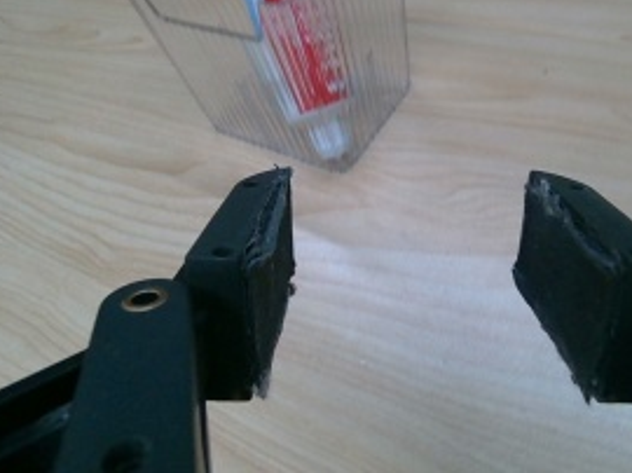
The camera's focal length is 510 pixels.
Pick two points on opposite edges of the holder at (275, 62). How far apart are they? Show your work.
Actual size ≈ 12.5 cm
Edges: (158, 40), (406, 40)
Apparent size = 406 − 158 = 248 px
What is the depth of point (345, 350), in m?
0.210
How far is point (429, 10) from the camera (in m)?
0.348
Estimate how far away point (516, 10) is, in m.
0.331
